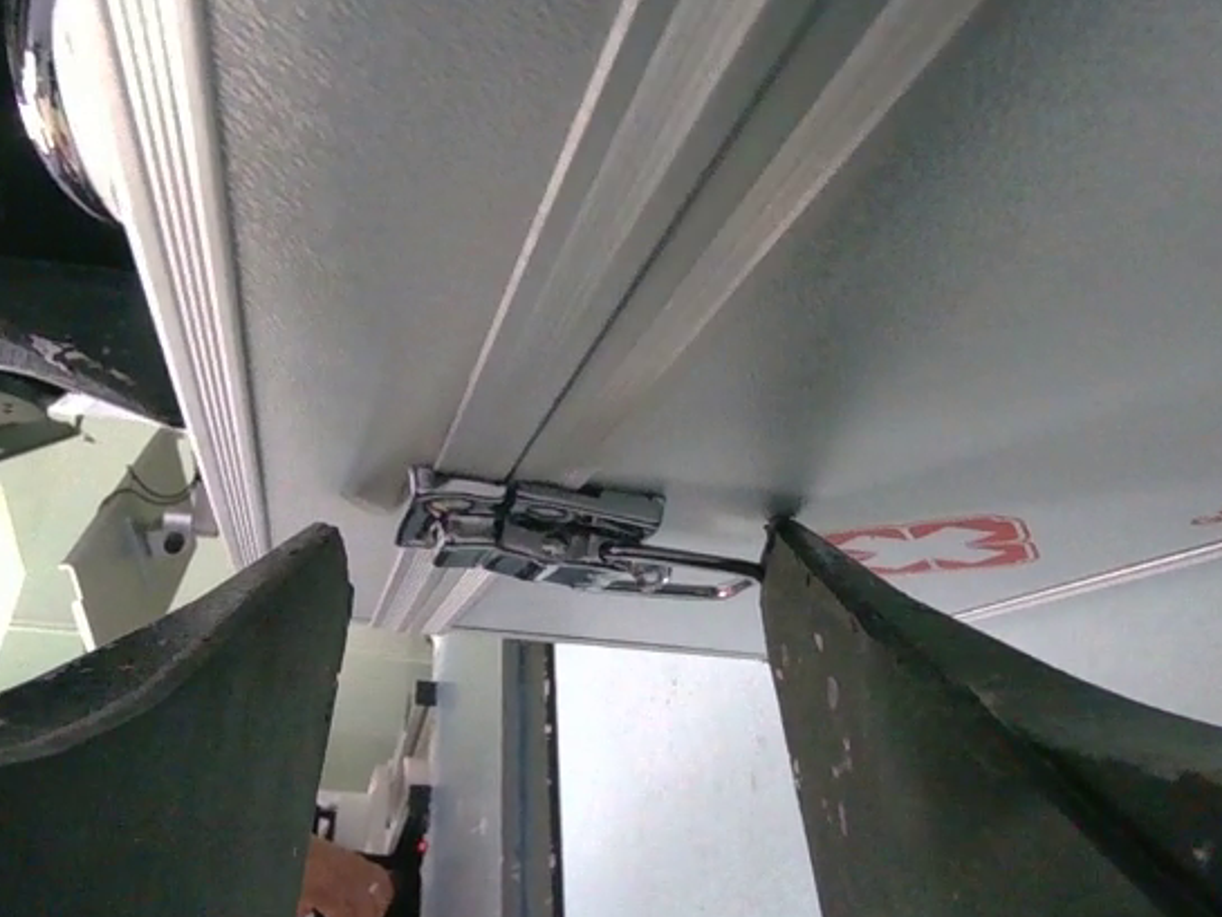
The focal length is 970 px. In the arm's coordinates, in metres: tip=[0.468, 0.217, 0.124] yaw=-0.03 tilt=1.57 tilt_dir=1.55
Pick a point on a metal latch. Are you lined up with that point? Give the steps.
Metal latch: at (530, 530)
Spot straight below the gripper: (551, 532)
Error right in the image ≈ 0.007 m (as if seen from straight overhead; perspective puts the point's pixel left of the landing spot)
Error up in the image ≈ -0.006 m
Image right, in the arm's axes = (cos(yaw), sin(yaw)) = (cos(-0.03), sin(-0.03)) = (1.000, -0.030)
Image up, in the arm's axes = (-sin(yaw), cos(yaw)) = (0.030, 1.000)
Move = error right × image right + error up × image up = 0.007 × (1.000, -0.030) + (-0.006) × (0.030, 1.000) = (0.007, -0.006) m
Goal = tip + move = (0.468, 0.217) + (0.007, -0.006) = (0.475, 0.211) m
Distance to move = √(0.007² + (-0.006)²) = 0.009 m
Lined up (within 0.02 m)? 0.009 < 0.02, so yes
